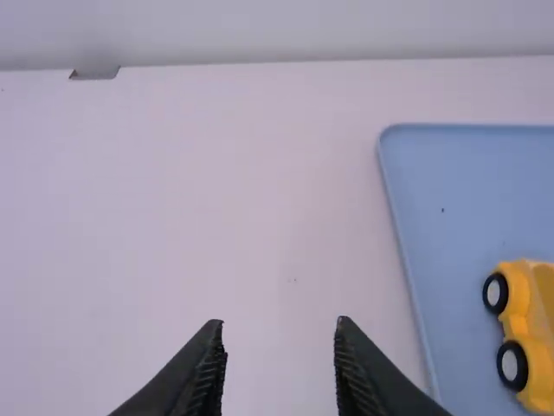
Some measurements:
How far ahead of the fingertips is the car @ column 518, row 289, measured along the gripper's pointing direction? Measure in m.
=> 0.11 meters
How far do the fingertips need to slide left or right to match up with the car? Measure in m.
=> right by 0.16 meters
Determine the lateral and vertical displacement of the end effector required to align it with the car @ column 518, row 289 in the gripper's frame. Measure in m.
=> right by 0.16 meters; down by 0.07 meters
